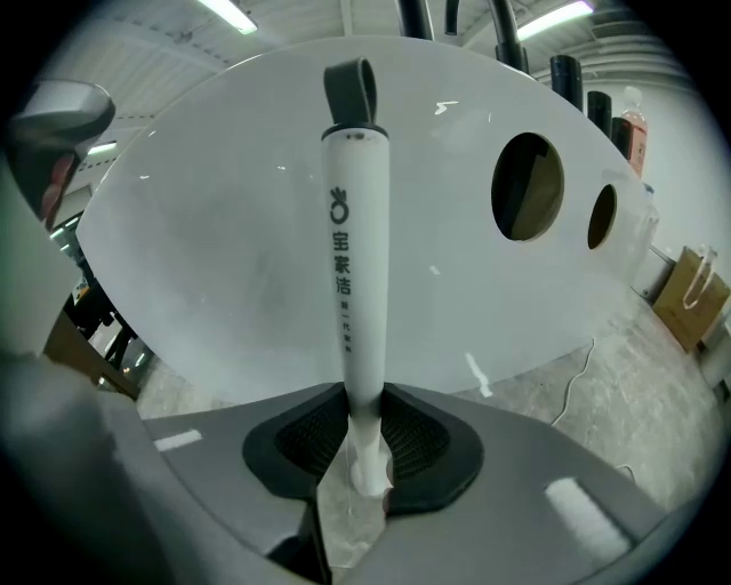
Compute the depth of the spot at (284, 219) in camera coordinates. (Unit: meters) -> approx. 0.286 meters
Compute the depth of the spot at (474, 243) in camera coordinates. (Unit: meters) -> approx. 0.303 meters
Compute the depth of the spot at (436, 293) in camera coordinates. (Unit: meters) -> approx. 0.327 meters
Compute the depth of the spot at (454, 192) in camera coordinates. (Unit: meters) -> approx. 0.274 meters
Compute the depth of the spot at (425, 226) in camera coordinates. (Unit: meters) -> approx. 0.294 meters
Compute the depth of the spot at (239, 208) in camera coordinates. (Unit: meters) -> approx. 0.272 meters
